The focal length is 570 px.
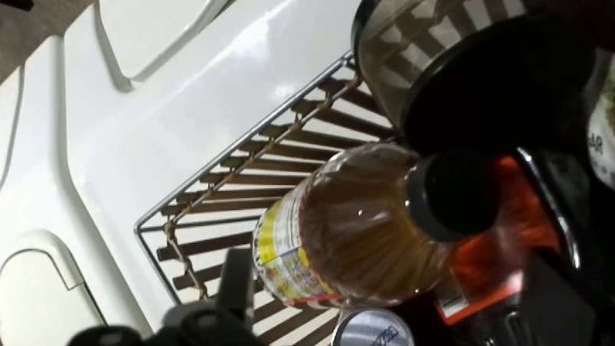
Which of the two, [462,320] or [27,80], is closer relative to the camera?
[462,320]

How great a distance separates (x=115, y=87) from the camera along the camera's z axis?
47.3 centimetres

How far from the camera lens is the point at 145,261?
1.520ft

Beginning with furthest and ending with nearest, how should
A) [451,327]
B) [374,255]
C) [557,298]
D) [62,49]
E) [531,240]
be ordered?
1. [62,49]
2. [451,327]
3. [531,240]
4. [374,255]
5. [557,298]

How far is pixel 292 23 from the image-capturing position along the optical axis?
15.12 inches

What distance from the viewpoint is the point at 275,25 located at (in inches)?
15.34

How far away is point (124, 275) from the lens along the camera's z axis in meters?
0.476

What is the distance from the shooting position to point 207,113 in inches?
16.56

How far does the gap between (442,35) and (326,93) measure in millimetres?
78

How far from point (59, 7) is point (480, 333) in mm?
1625

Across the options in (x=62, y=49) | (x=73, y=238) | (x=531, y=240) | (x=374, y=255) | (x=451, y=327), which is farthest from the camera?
(x=62, y=49)

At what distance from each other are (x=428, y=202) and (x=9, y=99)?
0.542 meters

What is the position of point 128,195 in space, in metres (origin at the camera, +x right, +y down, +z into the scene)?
(-0.147, 0.019, 0.462)

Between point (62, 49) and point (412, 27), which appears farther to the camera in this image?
point (62, 49)

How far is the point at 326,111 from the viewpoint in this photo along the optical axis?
0.955 ft

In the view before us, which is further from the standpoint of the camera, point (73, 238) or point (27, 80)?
point (27, 80)

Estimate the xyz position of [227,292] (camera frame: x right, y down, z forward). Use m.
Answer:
(-0.019, 0.028, 0.130)

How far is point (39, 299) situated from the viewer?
0.506m

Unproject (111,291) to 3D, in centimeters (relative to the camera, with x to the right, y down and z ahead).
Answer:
(-16.8, 10.2, 47.7)

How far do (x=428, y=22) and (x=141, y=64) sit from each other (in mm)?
301

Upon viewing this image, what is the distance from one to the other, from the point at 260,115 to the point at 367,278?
8.50 inches

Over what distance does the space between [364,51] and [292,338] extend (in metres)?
0.193

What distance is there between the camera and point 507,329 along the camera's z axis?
24.4 centimetres
